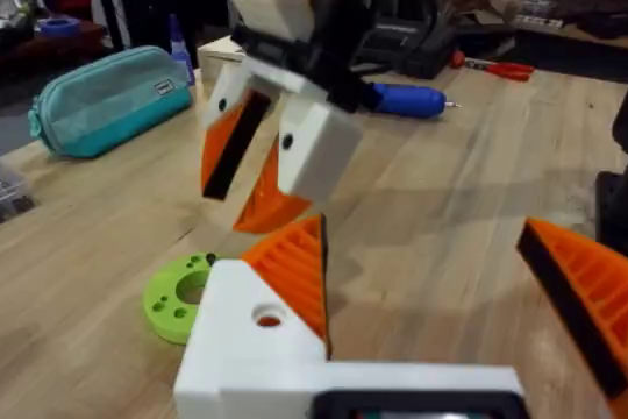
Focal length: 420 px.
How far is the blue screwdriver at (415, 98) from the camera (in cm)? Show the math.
Physical span ≈ 4.5 cm
Endpoints: (414, 116), (417, 86)
Span in pixels = sqrt((417 - 414)^2 + (116 - 86)^2) = 30 px
Distance from the camera = focal length * physical span / span in pixels = 420 * 4.5 / 30 = 63.0 cm
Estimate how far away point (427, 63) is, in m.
0.783
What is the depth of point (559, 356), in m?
0.334
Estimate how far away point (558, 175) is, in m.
0.545
